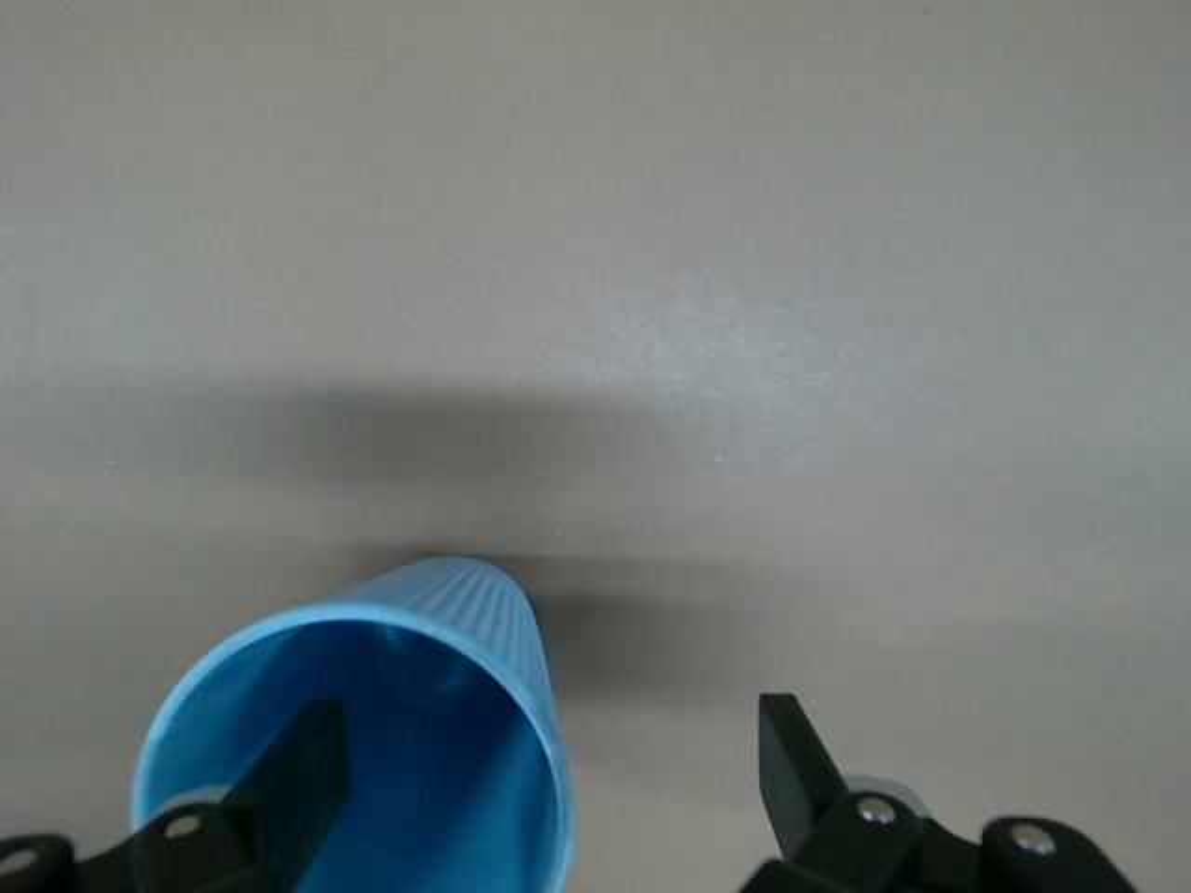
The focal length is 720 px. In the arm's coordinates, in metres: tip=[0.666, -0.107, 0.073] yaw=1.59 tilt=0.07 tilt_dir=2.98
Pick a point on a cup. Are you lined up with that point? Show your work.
Cup: at (373, 726)
Where the gripper would land: (552, 711)
Offset right in the image ≈ -0.056 m
Offset up in the image ≈ -0.025 m
Image right, in the arm's axes = (cos(yaw), sin(yaw)) = (cos(1.59), sin(1.59)) = (-0.019, 1.000)
Image up, in the arm's axes = (-sin(yaw), cos(yaw)) = (-1.000, -0.019)
Move = offset right × image right + offset up × image up = -0.056 × (-0.019, 1.000) + (-0.025) × (-1.000, -0.019) = (0.026, -0.056) m
Target = tip + move = (0.666, -0.107) + (0.026, -0.056) = (0.692, -0.163) m
Length of the move = √(0.026² + (-0.056)²) = 0.062 m
Lined up (within 0.02 m)? 0.062 ≥ 0.02, so no
